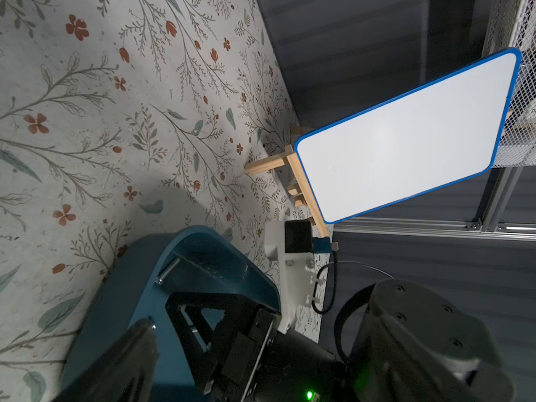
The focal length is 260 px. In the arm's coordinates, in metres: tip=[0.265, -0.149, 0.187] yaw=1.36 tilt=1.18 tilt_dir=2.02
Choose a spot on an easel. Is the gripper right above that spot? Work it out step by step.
Easel: at (298, 189)
Going straight down, the gripper lands at: (36, 281)
Offset right in the picture ≈ 0.330 m
Offset up in the picture ≈ 0.090 m
Picture right, in the arm's axes = (cos(yaw), sin(yaw)) = (cos(1.36), sin(1.36)) = (0.209, 0.978)
Picture up, in the arm's axes = (-sin(yaw), cos(yaw)) = (-0.978, 0.209)
Move = offset right × picture right + offset up × picture up = 0.330 × (0.209, 0.978) + 0.090 × (-0.978, 0.209) = (-0.019, 0.342) m
Target = tip + move = (0.265, -0.149) + (-0.019, 0.342) = (0.246, 0.193) m
Length of the move = √((-0.019)² + 0.342²) = 0.343 m
Lined up (within 0.02 m)? 0.343 ≥ 0.02, so no
